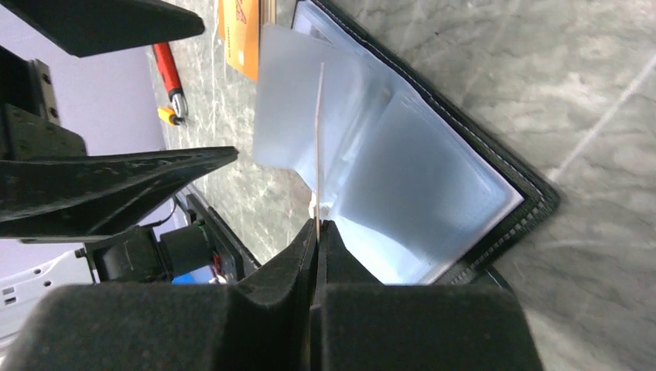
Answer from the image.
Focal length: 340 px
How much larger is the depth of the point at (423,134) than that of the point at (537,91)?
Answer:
3.0 cm
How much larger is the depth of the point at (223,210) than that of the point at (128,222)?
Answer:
24.6 cm
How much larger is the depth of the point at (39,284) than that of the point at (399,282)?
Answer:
17.7 cm
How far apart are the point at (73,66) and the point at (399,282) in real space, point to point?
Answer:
63.0 cm
